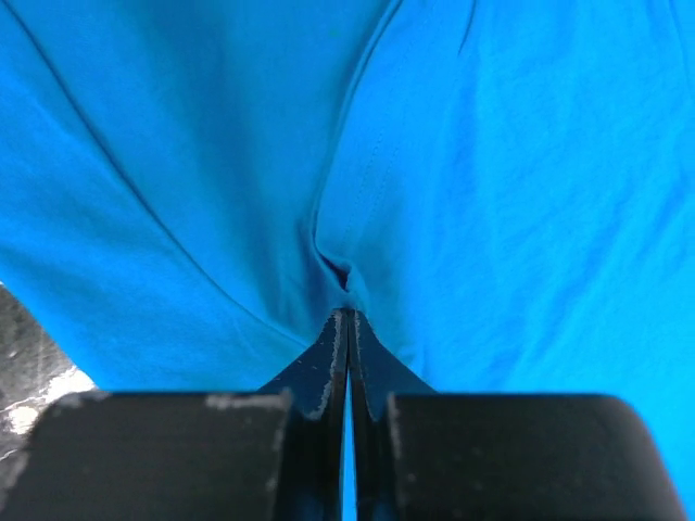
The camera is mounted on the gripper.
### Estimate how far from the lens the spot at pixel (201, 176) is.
The spot at pixel (201, 176) sits about 0.147 metres away.

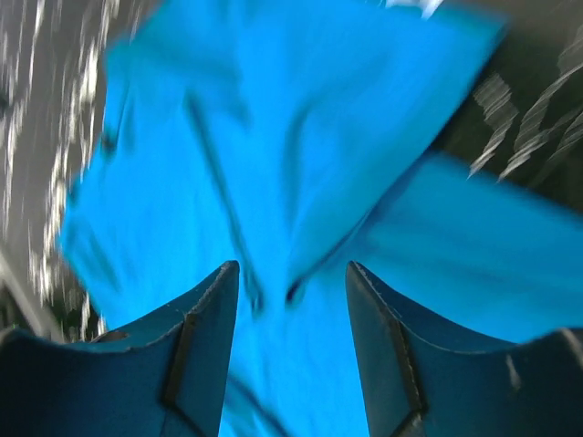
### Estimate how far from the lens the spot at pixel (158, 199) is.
The spot at pixel (158, 199) sits about 0.289 metres away.

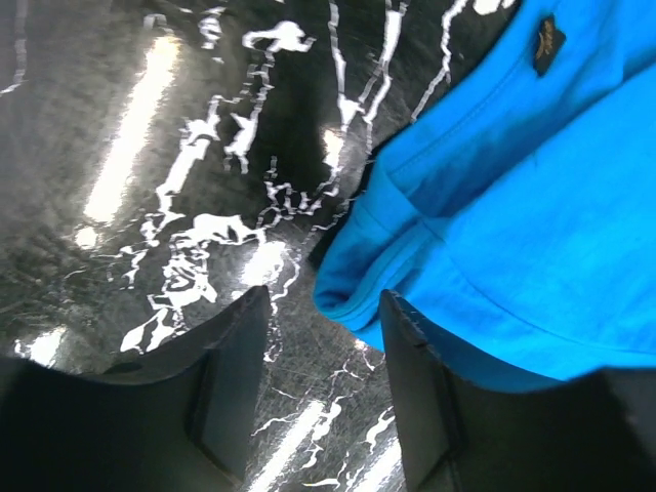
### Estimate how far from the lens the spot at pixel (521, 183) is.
The spot at pixel (521, 183) sits about 0.176 metres away.

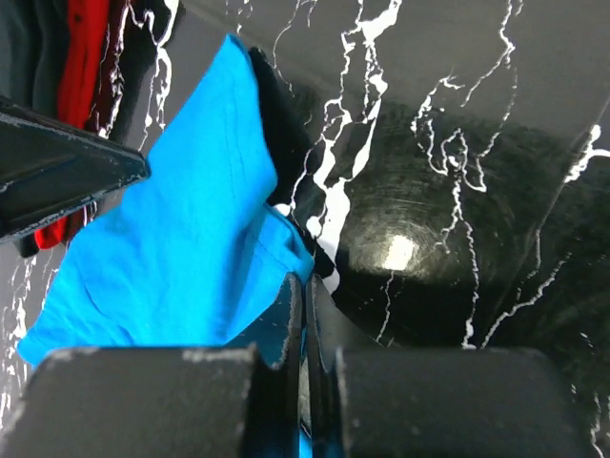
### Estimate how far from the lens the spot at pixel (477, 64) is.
The spot at pixel (477, 64) sits about 0.115 metres away.

